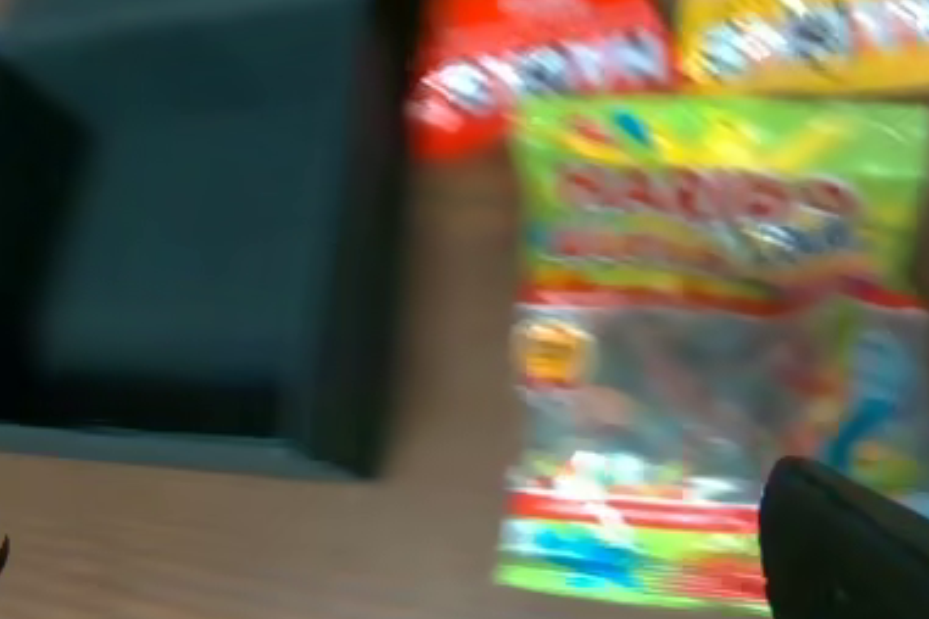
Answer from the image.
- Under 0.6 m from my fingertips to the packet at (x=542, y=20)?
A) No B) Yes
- B)
